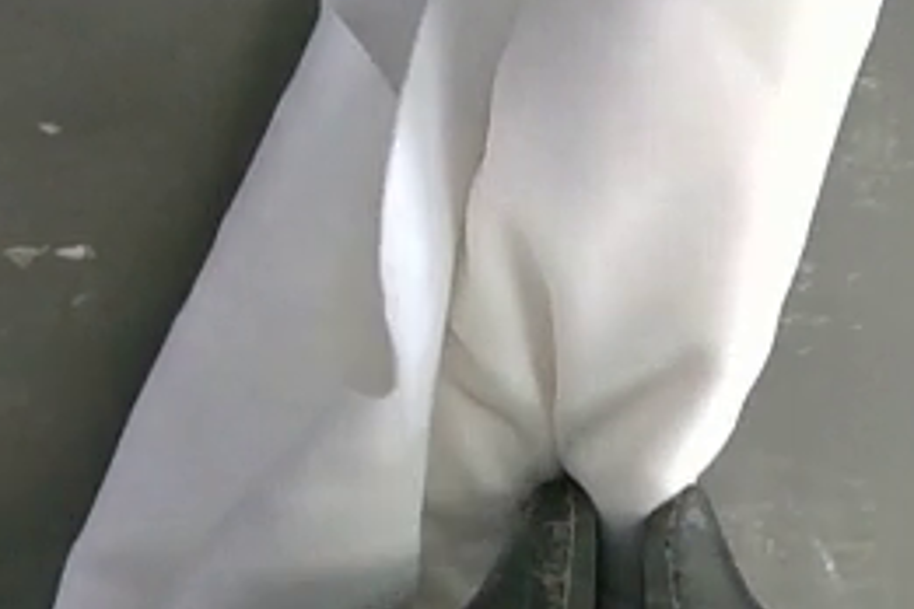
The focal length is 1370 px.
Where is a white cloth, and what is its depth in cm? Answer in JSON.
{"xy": [506, 257], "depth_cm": 12.5}
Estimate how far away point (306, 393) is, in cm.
12.5
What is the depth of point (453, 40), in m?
0.13
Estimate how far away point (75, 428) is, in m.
0.12
